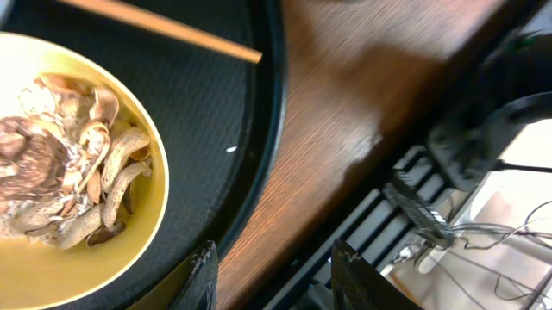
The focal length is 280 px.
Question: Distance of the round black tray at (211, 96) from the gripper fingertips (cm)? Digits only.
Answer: 11.9

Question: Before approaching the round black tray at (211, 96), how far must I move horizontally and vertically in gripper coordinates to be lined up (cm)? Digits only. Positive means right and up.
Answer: (-4.1, 2.7)

